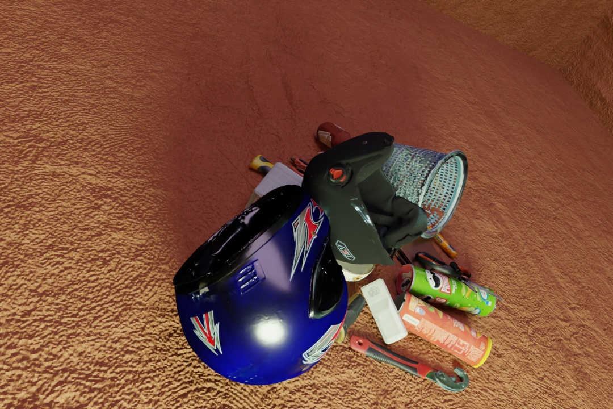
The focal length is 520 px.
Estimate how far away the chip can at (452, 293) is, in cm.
118.7
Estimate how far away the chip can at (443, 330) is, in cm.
108.8
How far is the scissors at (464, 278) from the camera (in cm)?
118.0
